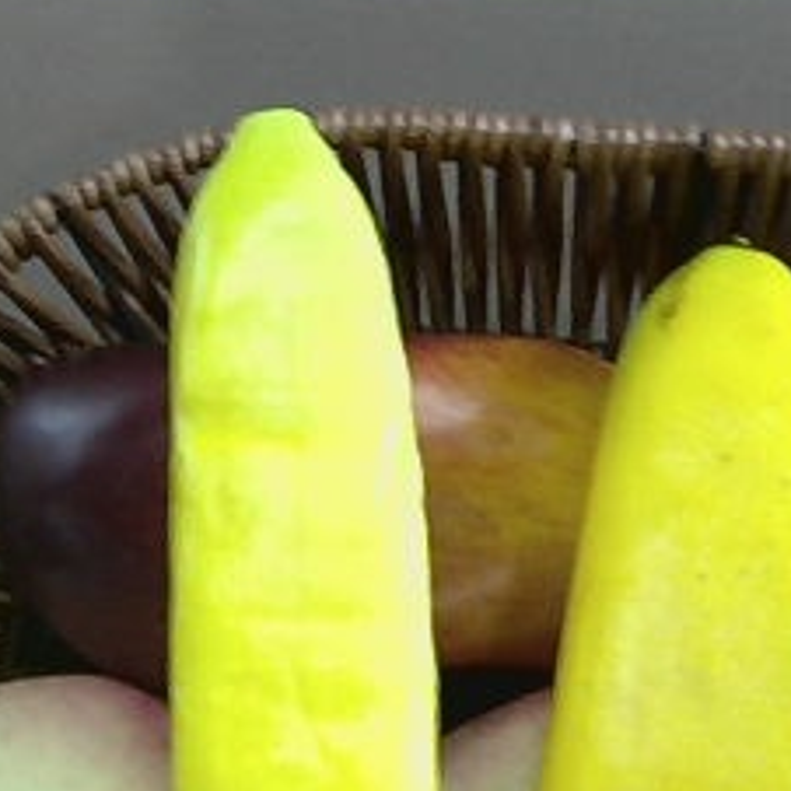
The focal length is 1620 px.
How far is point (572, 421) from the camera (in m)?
0.246
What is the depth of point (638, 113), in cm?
31.1
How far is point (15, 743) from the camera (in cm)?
24.0
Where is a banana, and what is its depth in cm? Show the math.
Position in the image: (302, 687)
Edge pixels: (173, 569), (425, 563)
Span in pixels = sqrt((425 - 173)**2 + (569 - 563)**2) = 252 px
Physical span ~ 3.2 cm
Depth = focal length * physical span / span in pixels = 1620 * 3.2 / 252 = 20.6 cm
